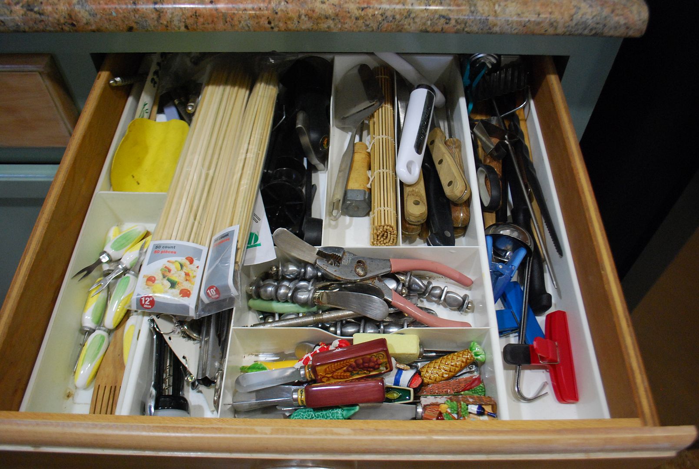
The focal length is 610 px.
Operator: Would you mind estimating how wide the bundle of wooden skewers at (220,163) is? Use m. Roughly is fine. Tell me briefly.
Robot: 0.09 metres or so.
